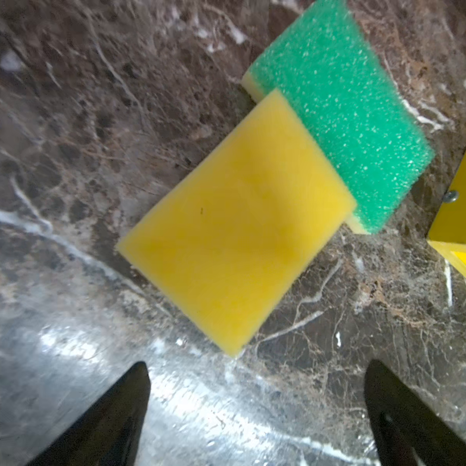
Which has fewer pixel columns between it and the image's left edge: the bright green sponge at (320, 62) or the yellow sponge at (227, 240)?
The yellow sponge
Which side of the bright green sponge at (320, 62) is the inner side, facing the yellow sponge at (227, 240), in the image, right or left?
Left
